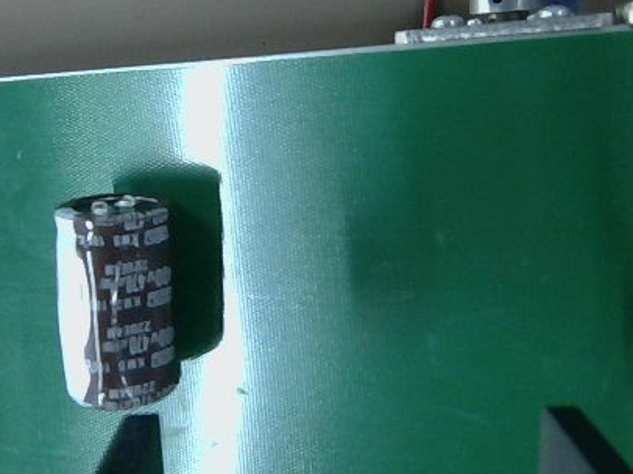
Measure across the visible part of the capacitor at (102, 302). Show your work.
Actual size ≈ 2.9 cm
Endpoints: (58, 306), (170, 298)
Size in pixels = √((170 - 58)² + (306 - 298)²) = 112 px
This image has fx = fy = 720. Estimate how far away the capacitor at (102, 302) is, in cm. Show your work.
Depth = focal length × actual size / size in pixels = 720 × 2.9 / 112 = 18.6 cm
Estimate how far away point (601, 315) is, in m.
0.17
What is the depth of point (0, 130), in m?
0.21
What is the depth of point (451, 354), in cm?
18.3
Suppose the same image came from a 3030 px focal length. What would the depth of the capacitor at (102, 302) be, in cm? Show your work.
Depth = focal length × actual size / size in pixels = 3030 × 2.9 / 112 = 78.5 cm
